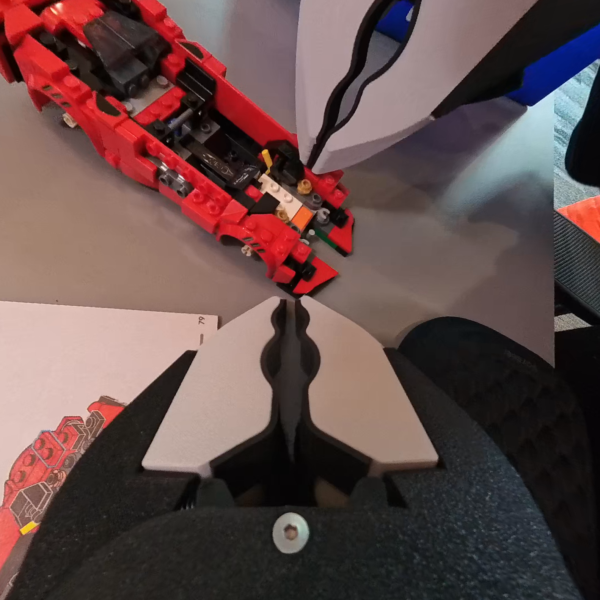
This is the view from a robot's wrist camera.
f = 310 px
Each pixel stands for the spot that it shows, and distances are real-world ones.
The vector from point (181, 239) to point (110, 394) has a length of 7.3 centimetres.
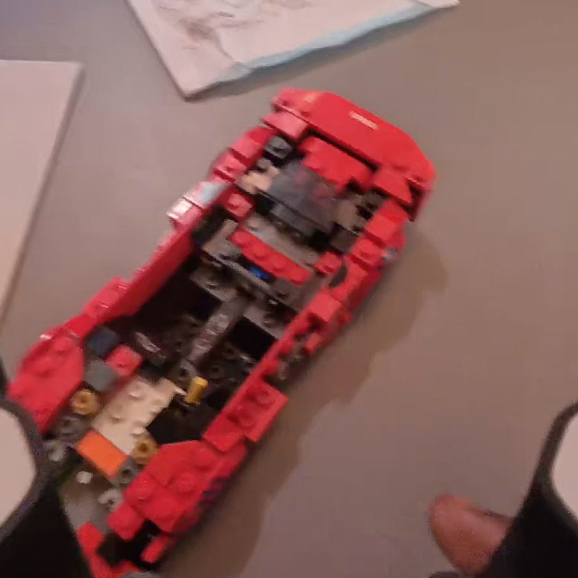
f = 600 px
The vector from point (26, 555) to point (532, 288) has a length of 19.0 centimetres.
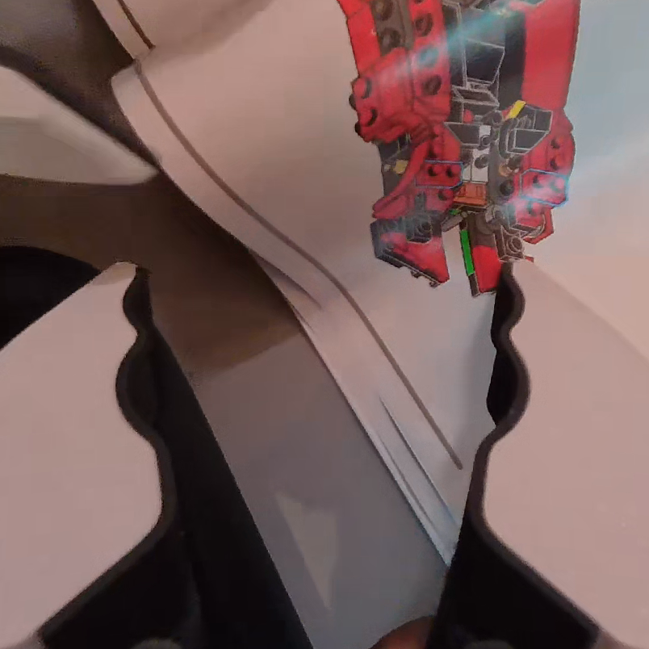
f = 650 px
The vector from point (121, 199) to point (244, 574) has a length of 9.6 centimetres.
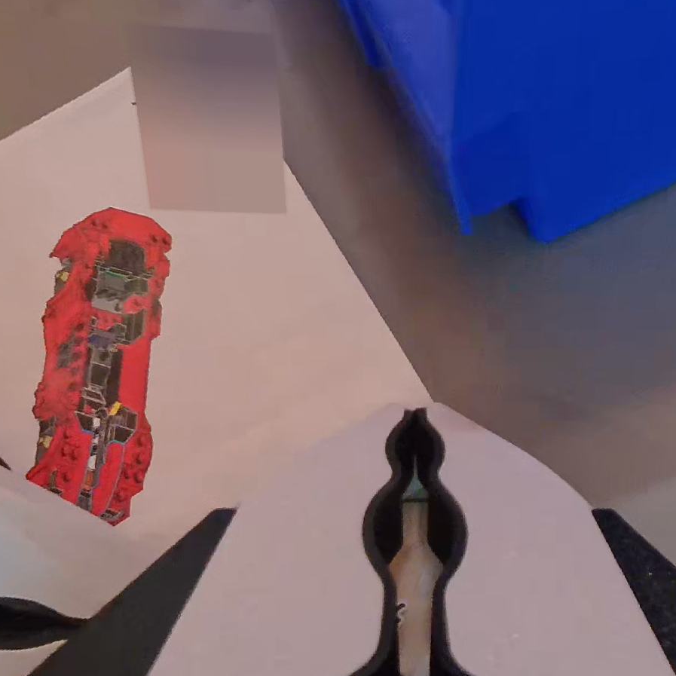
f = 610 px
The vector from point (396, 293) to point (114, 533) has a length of 9.3 centimetres.
